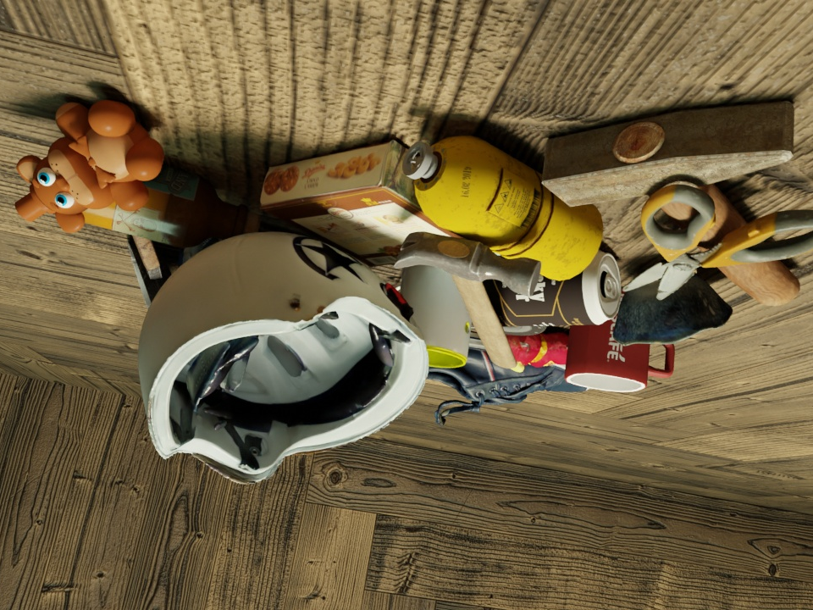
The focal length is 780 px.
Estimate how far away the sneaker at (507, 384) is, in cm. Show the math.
Opposite edges: (435, 422), (583, 387)
Real span parallel to the image plane ≈ 22.0 cm
Span in pixels = √((583 − 435)² + (422 − 387)²) = 152 px
Distance = focal length × real span ÷ span in pixels = 780 × 22.0 ÷ 152 = 112.9 cm
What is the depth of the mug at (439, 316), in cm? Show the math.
Opposite edges: (419, 265), (459, 367)
Real span parallel to the image plane ≈ 11.5 cm
Span in pixels = √((459 − 419)² + (367 − 265)²) = 110 px
Distance = focal length × real span ÷ span in pixels = 780 × 11.5 ÷ 110 = 81.5 cm
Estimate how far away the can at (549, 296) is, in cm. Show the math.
Opposite edges: (499, 315), (621, 281)
Real span parallel to the image plane ≈ 12.2 cm
Span in pixels = √((621 − 499)² + (315 − 281)²) = 127 px
Distance = focal length × real span ÷ span in pixels = 780 × 12.2 ÷ 127 = 74.9 cm
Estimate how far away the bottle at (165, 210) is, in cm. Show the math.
Opposite edges: (83, 213), (258, 229)
Real span parallel to the image plane ≈ 15.7 cm
Span in pixels = √((258 − 83)² + (229 − 213)²) = 176 px
Distance = focal length × real span ÷ span in pixels = 780 × 15.7 ÷ 176 = 69.6 cm
